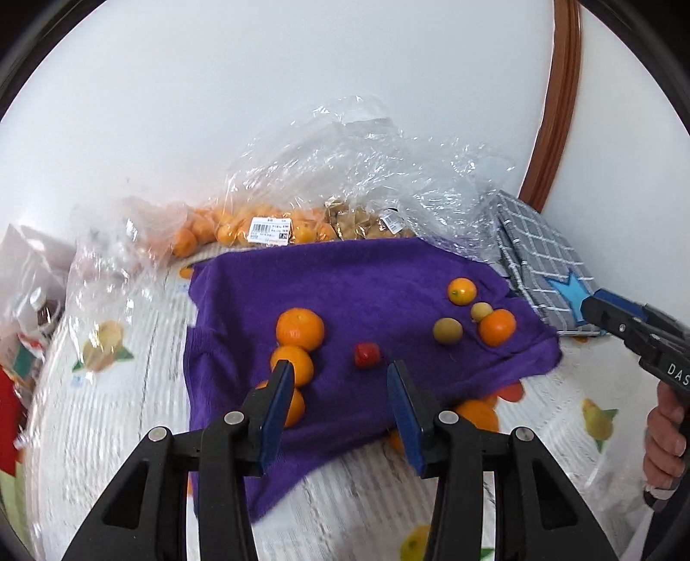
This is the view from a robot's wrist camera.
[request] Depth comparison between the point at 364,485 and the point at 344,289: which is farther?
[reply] the point at 344,289
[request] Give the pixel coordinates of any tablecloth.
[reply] 120,388
